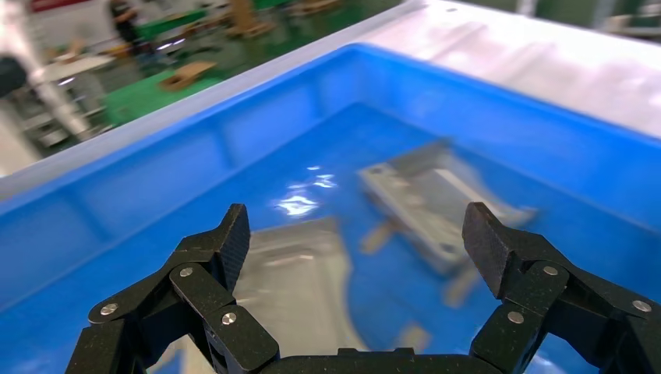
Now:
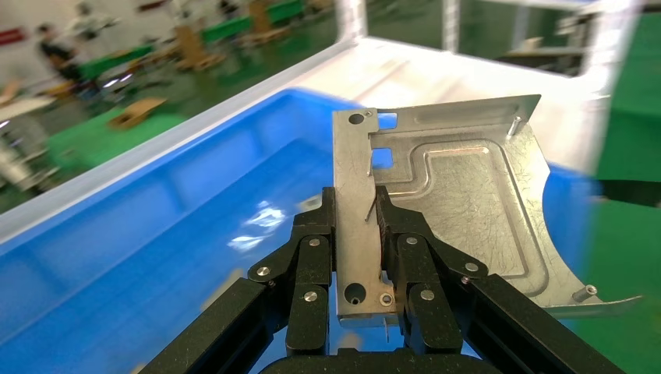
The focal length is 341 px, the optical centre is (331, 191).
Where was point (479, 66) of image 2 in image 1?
[573, 33]
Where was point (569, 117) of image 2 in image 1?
out of view
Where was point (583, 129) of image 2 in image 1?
out of view
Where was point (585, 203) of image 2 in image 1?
out of view
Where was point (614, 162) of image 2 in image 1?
out of view
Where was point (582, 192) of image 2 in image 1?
out of view
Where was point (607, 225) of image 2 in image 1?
out of view
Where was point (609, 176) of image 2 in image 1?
out of view
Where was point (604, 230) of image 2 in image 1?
out of view
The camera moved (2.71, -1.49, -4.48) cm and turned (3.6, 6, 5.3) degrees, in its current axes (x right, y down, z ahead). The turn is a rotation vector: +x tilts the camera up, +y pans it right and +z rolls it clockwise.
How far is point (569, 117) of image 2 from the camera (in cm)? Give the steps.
In image 1: out of view, so can't triangulate
Estimated depth ≈ 49.5 cm
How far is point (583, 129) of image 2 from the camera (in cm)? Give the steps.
In image 1: out of view, so can't triangulate
Estimated depth ≈ 46.8 cm
